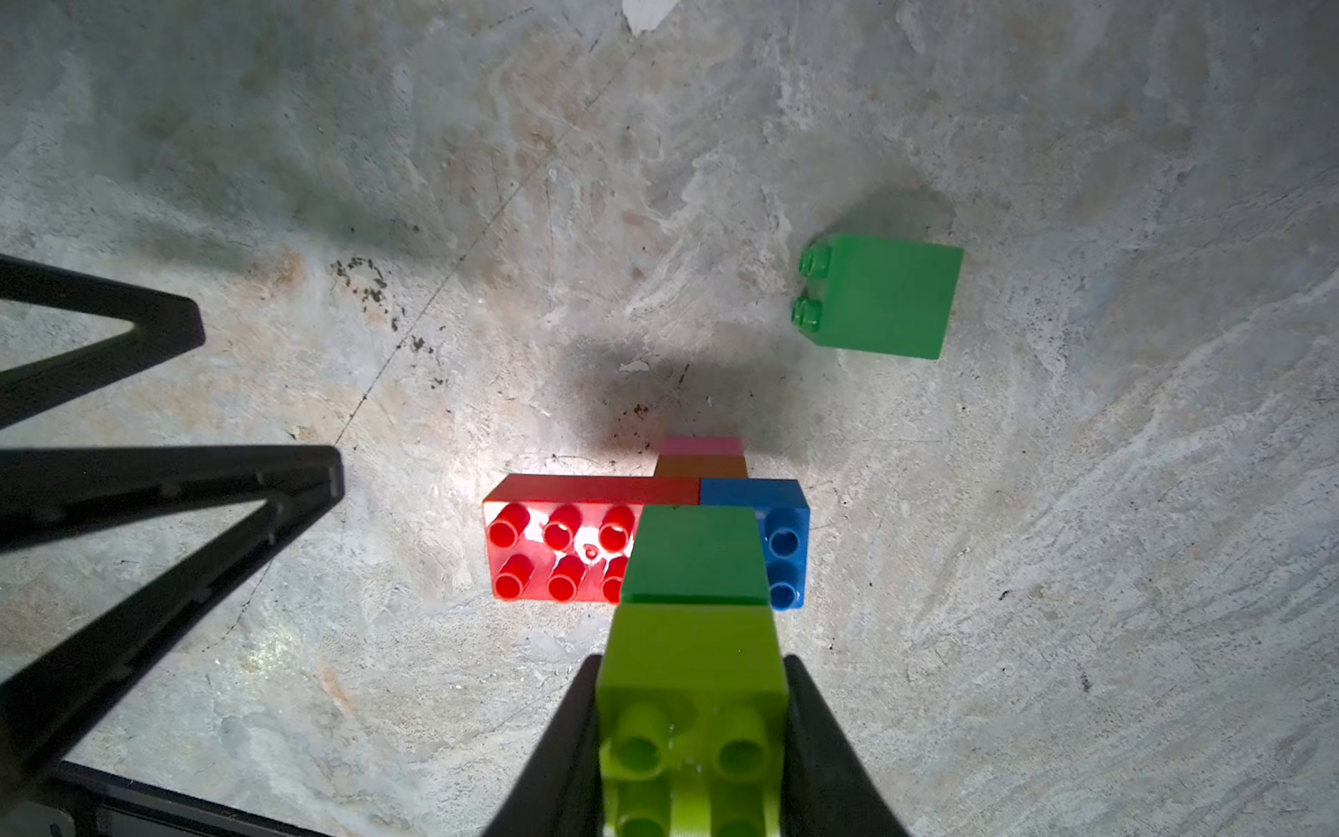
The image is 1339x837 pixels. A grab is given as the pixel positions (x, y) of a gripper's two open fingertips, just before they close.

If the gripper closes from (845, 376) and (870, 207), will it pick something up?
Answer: Yes

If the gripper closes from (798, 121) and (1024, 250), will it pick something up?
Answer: No

